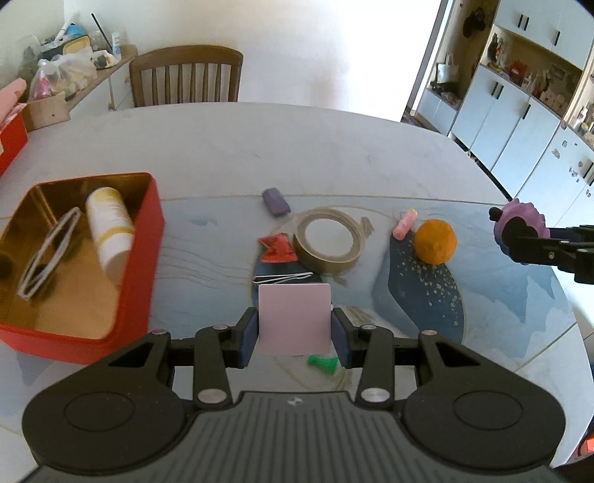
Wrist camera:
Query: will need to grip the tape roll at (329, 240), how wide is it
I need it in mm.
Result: 71
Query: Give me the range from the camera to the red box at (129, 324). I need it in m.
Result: 0.173
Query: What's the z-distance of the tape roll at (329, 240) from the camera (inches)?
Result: 11.3
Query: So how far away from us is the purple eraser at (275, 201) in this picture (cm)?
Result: 32.3
